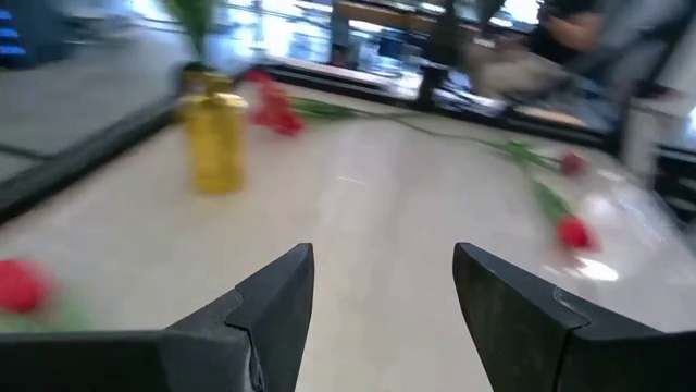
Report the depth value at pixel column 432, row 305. 32.0 centimetres
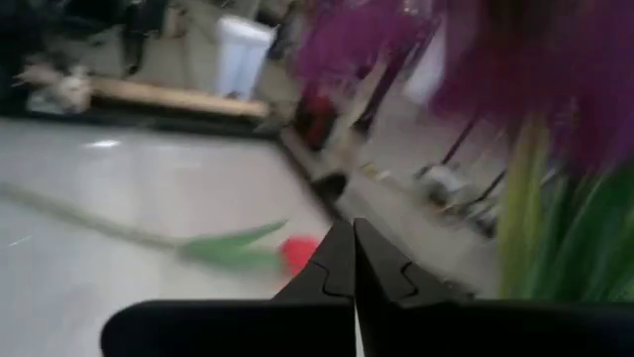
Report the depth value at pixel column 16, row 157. 32.6 centimetres
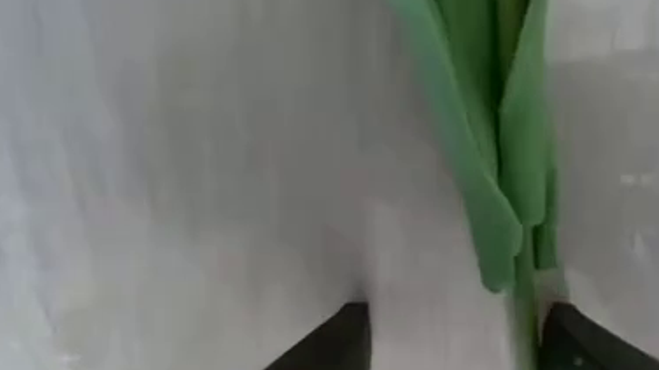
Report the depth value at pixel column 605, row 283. 9.7 centimetres
